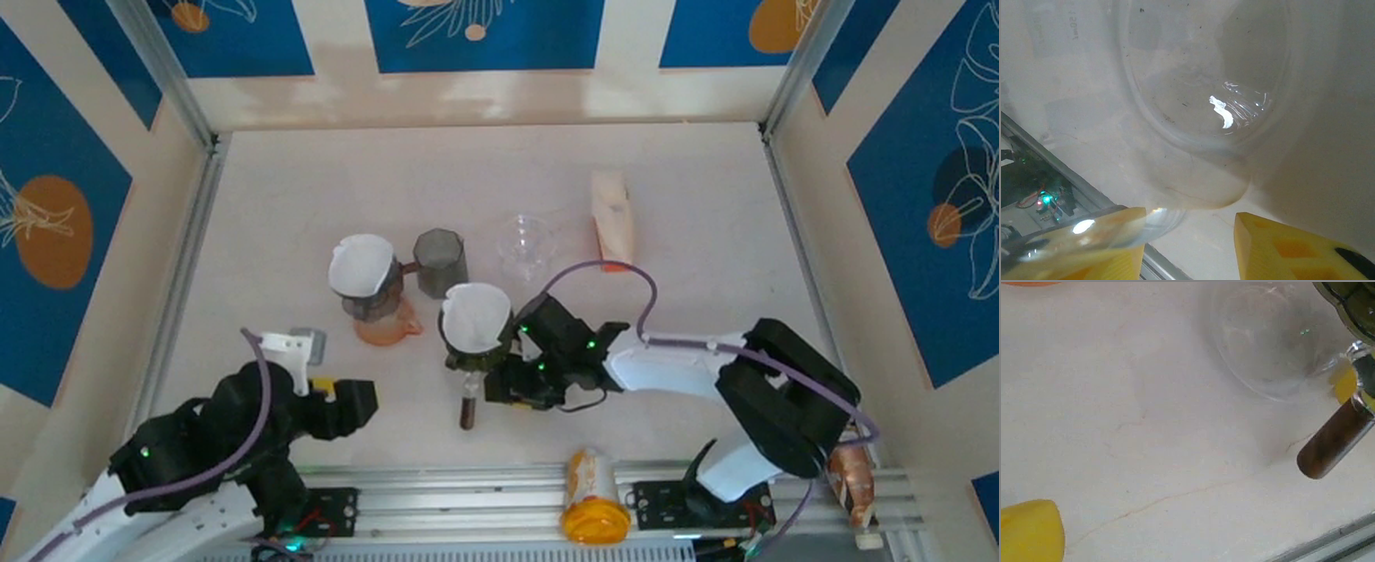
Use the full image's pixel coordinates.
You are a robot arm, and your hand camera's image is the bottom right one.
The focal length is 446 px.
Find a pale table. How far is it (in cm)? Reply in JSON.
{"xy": [1034, 386], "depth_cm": 25.1}
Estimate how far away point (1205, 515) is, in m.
0.275
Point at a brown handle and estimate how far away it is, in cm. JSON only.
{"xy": [1335, 439], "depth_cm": 25.9}
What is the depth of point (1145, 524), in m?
0.257
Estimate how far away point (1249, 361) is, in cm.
32.3
